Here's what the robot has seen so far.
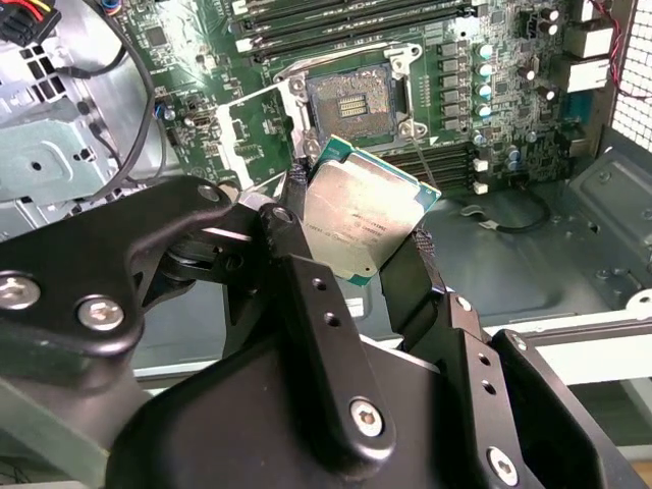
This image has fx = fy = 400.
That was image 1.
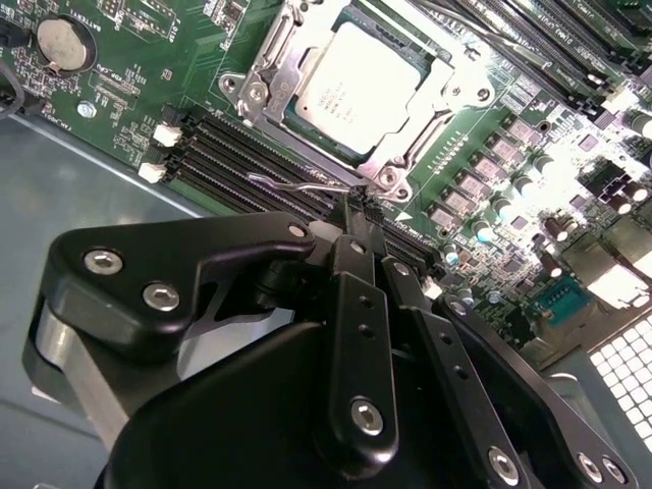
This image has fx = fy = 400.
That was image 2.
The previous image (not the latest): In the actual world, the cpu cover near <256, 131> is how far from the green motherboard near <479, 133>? around 6.6 inches
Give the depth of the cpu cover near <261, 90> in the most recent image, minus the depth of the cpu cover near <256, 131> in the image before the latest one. -5.4 inches
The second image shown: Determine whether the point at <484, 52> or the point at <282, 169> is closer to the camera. the point at <484, 52>
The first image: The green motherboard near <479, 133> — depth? around 11.8 inches
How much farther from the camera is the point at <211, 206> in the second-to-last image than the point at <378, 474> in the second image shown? 1.5 inches
